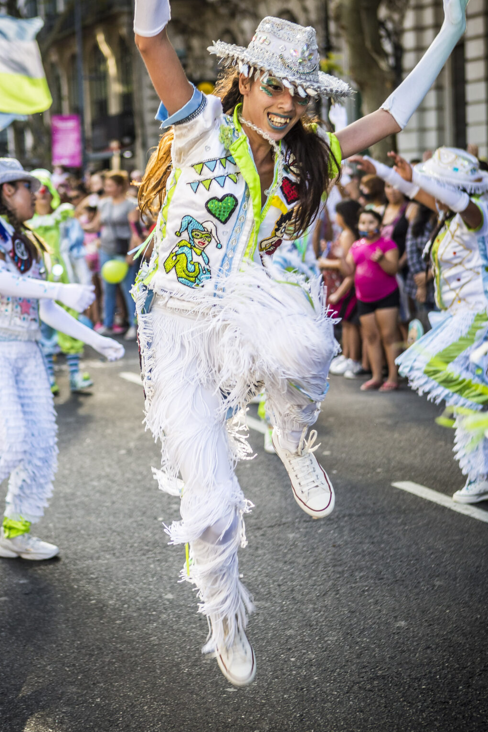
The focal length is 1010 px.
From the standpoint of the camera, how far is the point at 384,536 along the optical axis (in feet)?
17.2

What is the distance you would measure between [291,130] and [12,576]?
8.65 ft

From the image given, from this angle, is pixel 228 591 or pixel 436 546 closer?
pixel 228 591

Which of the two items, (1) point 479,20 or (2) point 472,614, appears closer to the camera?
(2) point 472,614

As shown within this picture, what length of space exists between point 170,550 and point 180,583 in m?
0.50

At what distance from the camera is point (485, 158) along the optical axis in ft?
58.8

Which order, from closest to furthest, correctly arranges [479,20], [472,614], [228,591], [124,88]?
[228,591]
[472,614]
[479,20]
[124,88]

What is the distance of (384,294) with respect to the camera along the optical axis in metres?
9.43

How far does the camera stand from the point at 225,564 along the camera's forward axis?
125 inches

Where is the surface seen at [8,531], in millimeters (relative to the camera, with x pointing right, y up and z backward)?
(-1167, -819, -4986)

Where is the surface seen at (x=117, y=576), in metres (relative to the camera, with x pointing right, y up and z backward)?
(-0.60, -0.99, -4.77)

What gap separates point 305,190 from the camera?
11.1ft

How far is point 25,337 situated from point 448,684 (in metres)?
2.63

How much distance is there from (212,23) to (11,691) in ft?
86.1

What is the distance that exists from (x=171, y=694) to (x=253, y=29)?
23.6 meters

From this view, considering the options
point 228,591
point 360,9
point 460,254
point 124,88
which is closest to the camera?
point 228,591

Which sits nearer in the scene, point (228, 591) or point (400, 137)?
point (228, 591)

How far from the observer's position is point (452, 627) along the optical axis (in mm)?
4049

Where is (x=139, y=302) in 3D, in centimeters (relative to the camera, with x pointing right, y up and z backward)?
(-35, 21, -336)

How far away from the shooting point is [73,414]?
29.1 feet

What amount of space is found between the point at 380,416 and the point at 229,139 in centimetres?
537

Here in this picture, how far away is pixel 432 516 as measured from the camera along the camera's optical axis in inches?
219

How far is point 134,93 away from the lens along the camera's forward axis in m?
32.7
